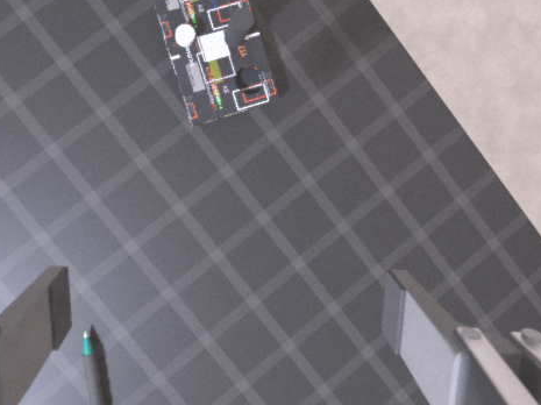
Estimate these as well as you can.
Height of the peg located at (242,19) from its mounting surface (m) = 0.041m
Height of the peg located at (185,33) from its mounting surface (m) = 0.009m
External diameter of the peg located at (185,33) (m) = 0.012m
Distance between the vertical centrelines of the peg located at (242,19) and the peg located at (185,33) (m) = 0.031m
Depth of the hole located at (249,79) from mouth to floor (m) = 0.006m
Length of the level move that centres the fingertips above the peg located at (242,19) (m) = 0.128m
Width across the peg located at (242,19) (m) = 0.013m
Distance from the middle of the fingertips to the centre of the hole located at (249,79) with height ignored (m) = 0.104m
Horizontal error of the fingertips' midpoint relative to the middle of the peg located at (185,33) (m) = 0.127m
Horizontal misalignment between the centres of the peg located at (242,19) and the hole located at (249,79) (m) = 0.029m
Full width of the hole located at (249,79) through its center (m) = 0.019m
